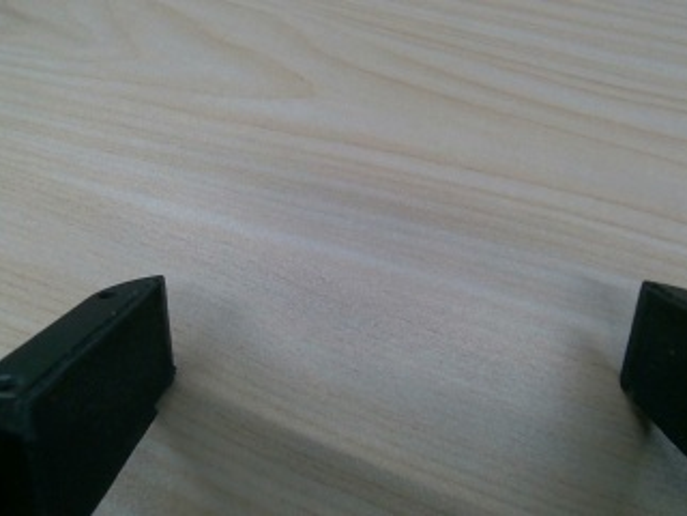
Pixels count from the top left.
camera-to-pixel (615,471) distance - 90 millimeters
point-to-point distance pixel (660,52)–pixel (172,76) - 147 millimeters
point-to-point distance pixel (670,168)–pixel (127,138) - 145 millimeters
